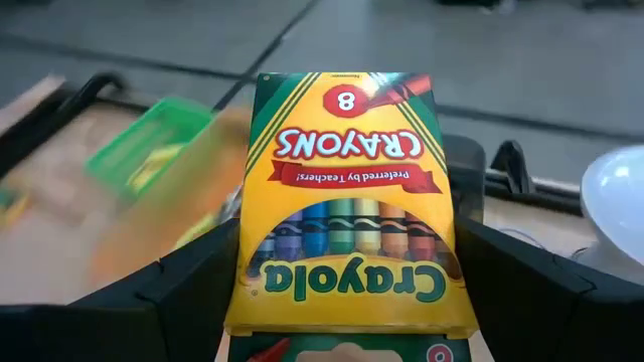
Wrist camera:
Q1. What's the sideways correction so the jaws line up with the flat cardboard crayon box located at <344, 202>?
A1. 0.3 cm to the left.

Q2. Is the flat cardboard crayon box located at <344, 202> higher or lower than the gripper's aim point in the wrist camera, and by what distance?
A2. 1.4 cm up.

